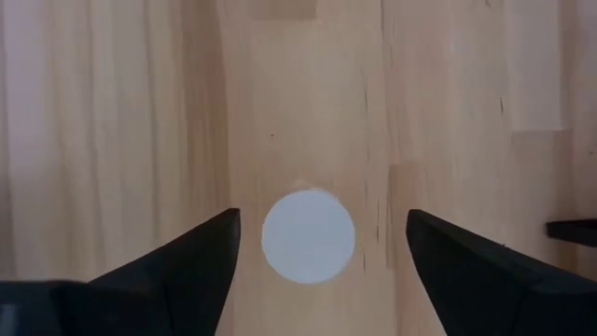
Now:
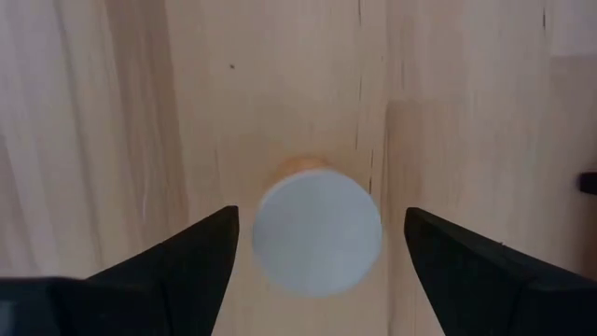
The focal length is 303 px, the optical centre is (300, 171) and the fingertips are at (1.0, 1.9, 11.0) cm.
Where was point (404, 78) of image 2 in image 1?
[401, 146]
